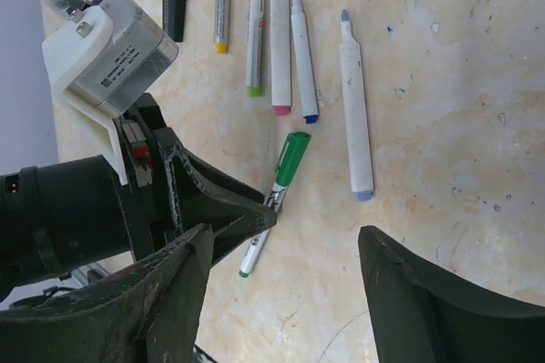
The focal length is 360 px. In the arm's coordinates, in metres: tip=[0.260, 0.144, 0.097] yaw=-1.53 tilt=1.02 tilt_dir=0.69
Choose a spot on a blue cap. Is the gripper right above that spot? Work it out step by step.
Blue cap: pixel (363, 196)
Where the gripper would land: (393, 200)
Error right in the image ≈ -0.015 m
Error up in the image ≈ 0.002 m
Image right, in the arm's axes = (cos(yaw), sin(yaw)) = (cos(-1.53), sin(-1.53)) = (0.041, -0.999)
Image up, in the arm's axes = (-sin(yaw), cos(yaw)) = (0.999, 0.041)
Move = error right × image right + error up × image up = -0.015 × (0.041, -0.999) + 0.002 × (0.999, 0.041) = (0.001, 0.015) m
Goal = tip + move = (0.260, 0.144) + (0.001, 0.015) = (0.261, 0.159) m
Distance to move = √(0.001² + 0.015²) = 0.015 m
Lined up (within 0.02 m)? 0.015 < 0.02, so yes
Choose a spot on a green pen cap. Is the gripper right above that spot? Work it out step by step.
Green pen cap: pixel (297, 141)
Where the gripper would land: (393, 200)
Error right in the image ≈ -0.067 m
Error up in the image ≈ 0.033 m
Image right, in the arm's axes = (cos(yaw), sin(yaw)) = (cos(-1.53), sin(-1.53)) = (0.041, -0.999)
Image up, in the arm's axes = (-sin(yaw), cos(yaw)) = (0.999, 0.041)
Move = error right × image right + error up × image up = -0.067 × (0.041, -0.999) + 0.033 × (0.999, 0.041) = (0.030, 0.068) m
Goal = tip + move = (0.260, 0.144) + (0.030, 0.068) = (0.290, 0.212) m
Distance to move = √(0.030² + 0.068²) = 0.074 m
Lined up (within 0.02 m)? 0.074 ≥ 0.02, so no
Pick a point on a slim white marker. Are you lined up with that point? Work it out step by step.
Slim white marker: pixel (350, 59)
Where the gripper would land: (393, 200)
Error right in the image ≈ -0.024 m
Error up in the image ≈ 0.081 m
Image right, in the arm's axes = (cos(yaw), sin(yaw)) = (cos(-1.53), sin(-1.53)) = (0.041, -0.999)
Image up, in the arm's axes = (-sin(yaw), cos(yaw)) = (0.999, 0.041)
Move = error right × image right + error up × image up = -0.024 × (0.041, -0.999) + 0.081 × (0.999, 0.041) = (0.080, 0.027) m
Goal = tip + move = (0.260, 0.144) + (0.080, 0.027) = (0.340, 0.171) m
Distance to move = √(0.080² + 0.027²) = 0.084 m
Lined up (within 0.02 m)? 0.084 ≥ 0.02, so no
